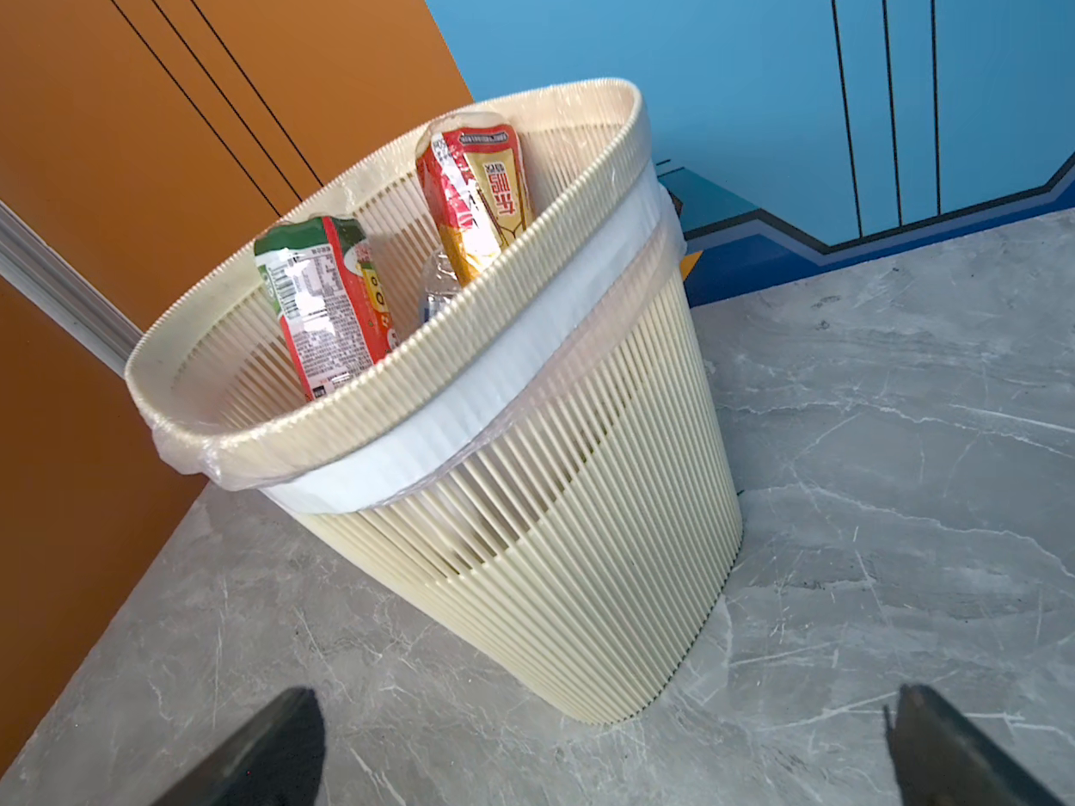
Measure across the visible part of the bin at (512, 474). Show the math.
Actual size ≈ 21.4 cm
Edge pixels: (365, 571), (648, 124)
Size in the image = sqrt((648 - 365)^2 + (571 - 124)^2) = 529 px
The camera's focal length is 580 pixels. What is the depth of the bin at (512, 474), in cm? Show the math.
Distance from the camera = focal length * actual size / size in the image = 580 * 21.4 / 529 = 23.5 cm
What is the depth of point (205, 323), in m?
0.333
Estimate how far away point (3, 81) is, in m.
0.589
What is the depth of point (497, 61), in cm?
52.8
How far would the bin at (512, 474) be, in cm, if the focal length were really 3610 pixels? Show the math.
Distance from the camera = focal length * actual size / size in the image = 3610 * 21.4 / 529 = 146.0 cm
